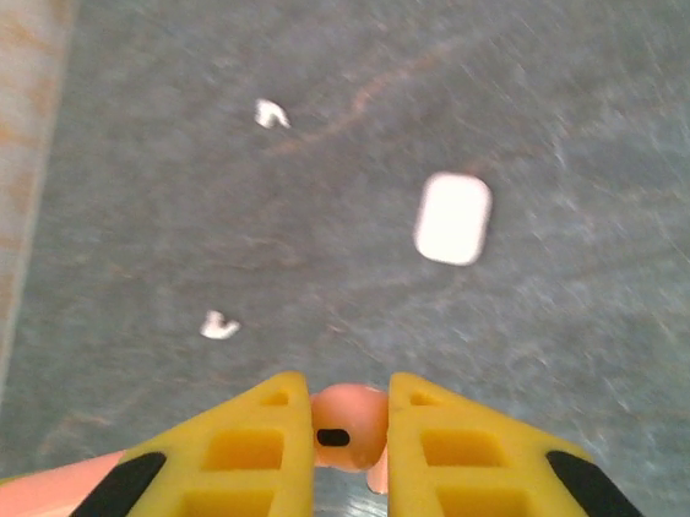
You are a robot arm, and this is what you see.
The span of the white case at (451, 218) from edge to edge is 4.6 centimetres.
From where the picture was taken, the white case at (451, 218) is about 31.7 centimetres away.
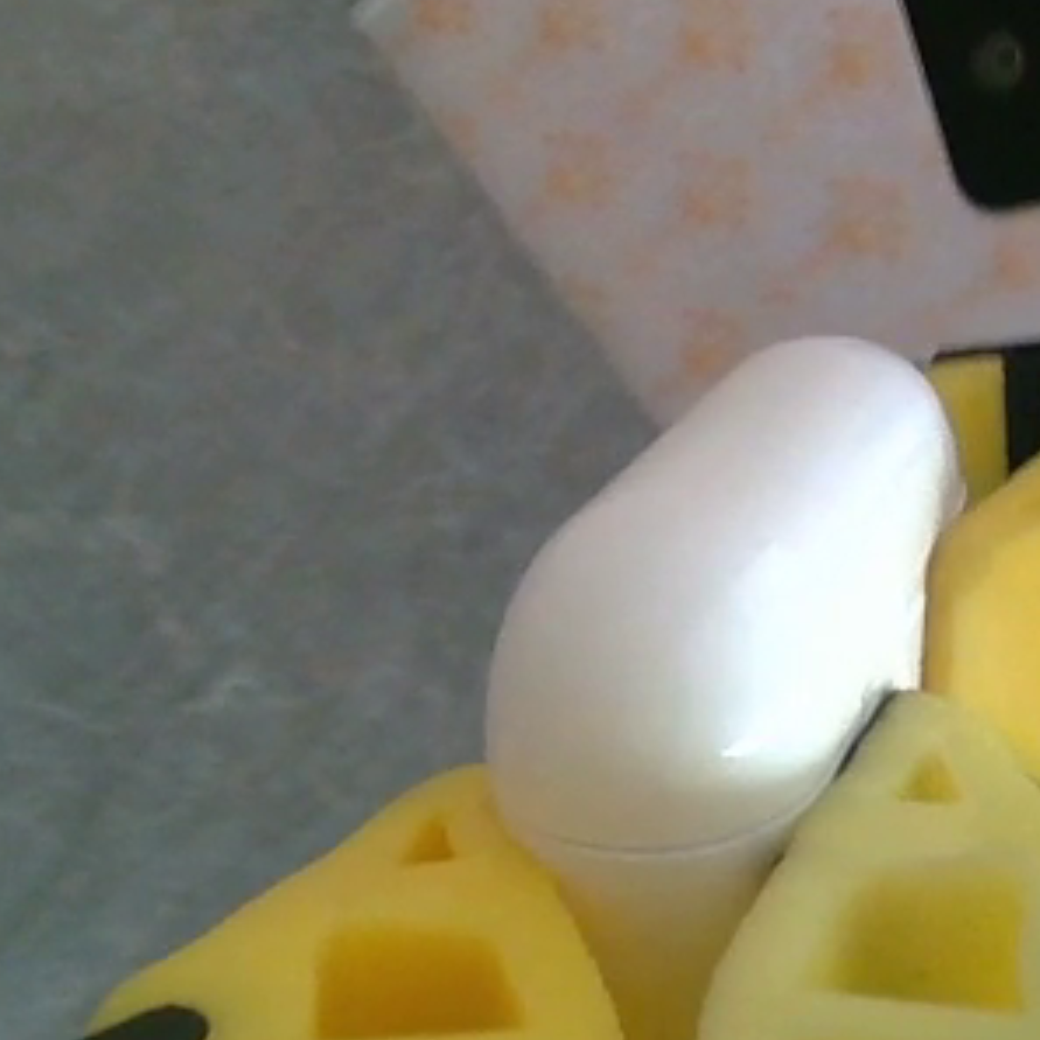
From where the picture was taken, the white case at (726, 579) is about 7.9 centimetres away.
